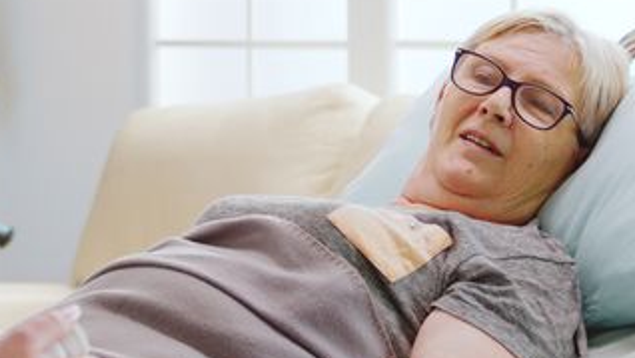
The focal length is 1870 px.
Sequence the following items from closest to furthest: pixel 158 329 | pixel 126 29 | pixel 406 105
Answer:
pixel 158 329 → pixel 406 105 → pixel 126 29

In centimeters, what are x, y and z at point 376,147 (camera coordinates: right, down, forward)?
(10, -5, 311)

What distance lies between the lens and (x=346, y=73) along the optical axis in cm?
384

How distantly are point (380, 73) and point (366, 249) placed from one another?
175 centimetres

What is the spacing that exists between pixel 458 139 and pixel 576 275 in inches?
9.7

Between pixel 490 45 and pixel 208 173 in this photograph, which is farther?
pixel 208 173

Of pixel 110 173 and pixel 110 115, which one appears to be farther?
pixel 110 115

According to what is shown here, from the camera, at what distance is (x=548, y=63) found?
2.19m

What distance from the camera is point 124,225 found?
11.6ft

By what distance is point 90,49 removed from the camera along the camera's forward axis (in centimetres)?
441

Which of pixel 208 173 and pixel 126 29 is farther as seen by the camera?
pixel 126 29

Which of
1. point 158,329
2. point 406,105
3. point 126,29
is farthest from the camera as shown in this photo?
point 126,29

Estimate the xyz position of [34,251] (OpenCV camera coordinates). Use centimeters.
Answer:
(-70, 18, 462)

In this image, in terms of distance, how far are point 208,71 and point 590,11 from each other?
1.17m

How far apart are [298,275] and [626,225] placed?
37 centimetres

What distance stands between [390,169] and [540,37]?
1.01ft

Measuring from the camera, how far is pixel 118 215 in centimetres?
355

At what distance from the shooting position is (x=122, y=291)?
6.38 ft

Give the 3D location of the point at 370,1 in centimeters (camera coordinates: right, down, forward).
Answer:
(11, -35, 371)

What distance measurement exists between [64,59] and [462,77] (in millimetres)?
2372

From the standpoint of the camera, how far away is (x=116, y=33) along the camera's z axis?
4343mm

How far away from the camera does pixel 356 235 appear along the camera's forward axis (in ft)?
6.58

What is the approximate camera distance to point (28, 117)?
15.0 ft
